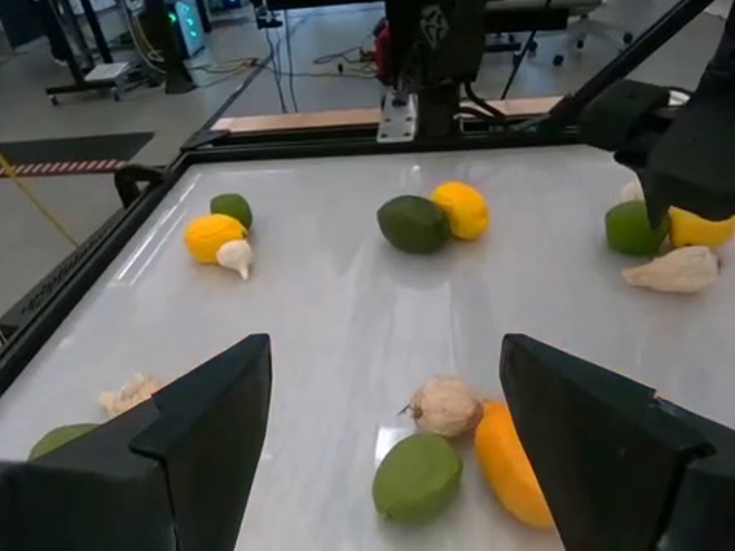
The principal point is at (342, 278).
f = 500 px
Find x, y, z, in meters, such that the garlic bulb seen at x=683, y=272 is at the fingertip point plus (x, y, z) along the camera axes x right, y down, z forward. Answer: 0.263, -0.024, 0.288
